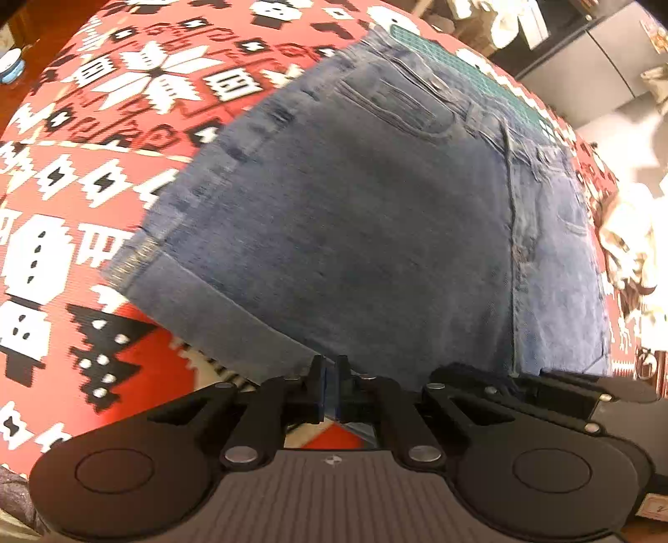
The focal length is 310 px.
**If you measured straight from the spot at (125, 65) to the spot at (392, 266) with a ruler, what would you get in inches?**
10.5 inches

**If you measured straight from the spot at (368, 302) to the spot at (503, 308) with a ruler, what would you get in inches?**
4.8 inches

**If you measured straight from the spot at (86, 389) to the spot at (244, 86) with a ruler, what would you get in inches?**
9.1 inches

**I want to know how far the spot at (244, 86) is from the camera. I need it in inches.**
7.4 inches

